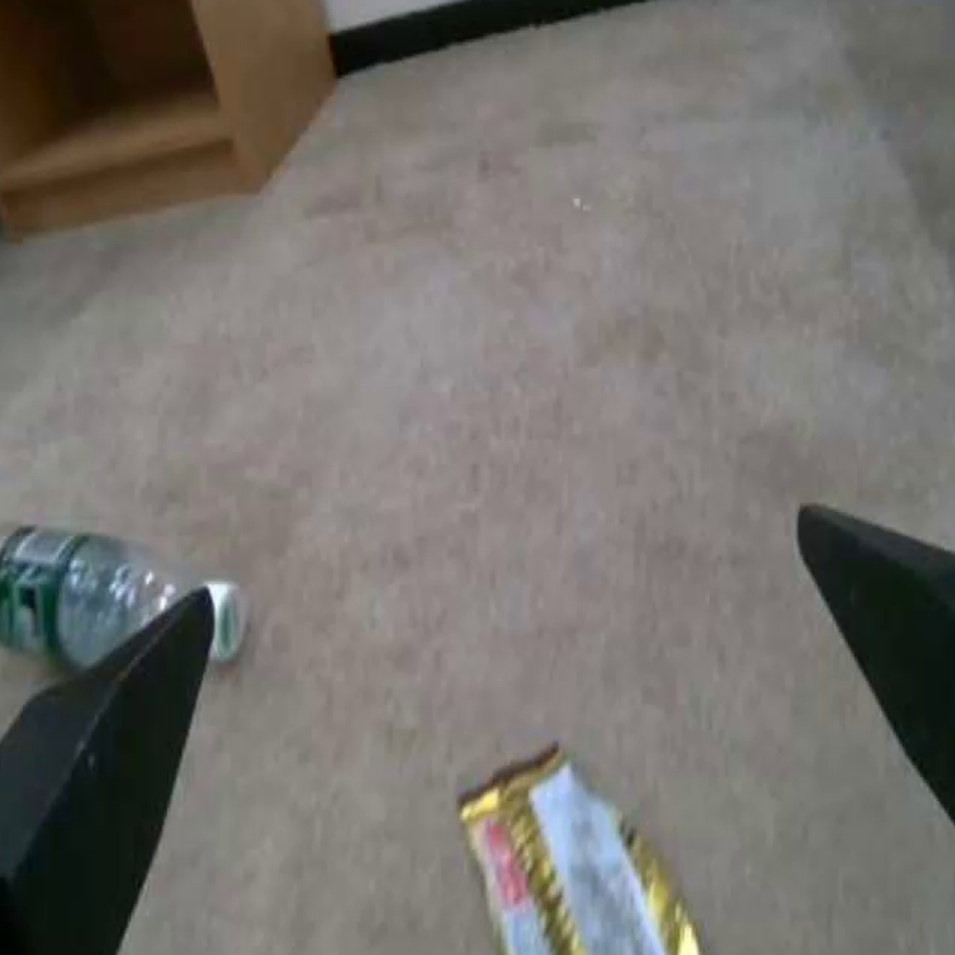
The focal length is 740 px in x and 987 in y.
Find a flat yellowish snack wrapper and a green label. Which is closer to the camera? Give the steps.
Flat yellowish snack wrapper: pixel (585, 889), depth: about 28.4 cm
Green label: pixel (20, 591), depth: about 40.9 cm
Comparison: 28.4 < 40.9
Closer: flat yellowish snack wrapper
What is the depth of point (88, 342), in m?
0.737
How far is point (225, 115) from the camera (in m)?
0.877
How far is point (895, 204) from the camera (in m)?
0.547
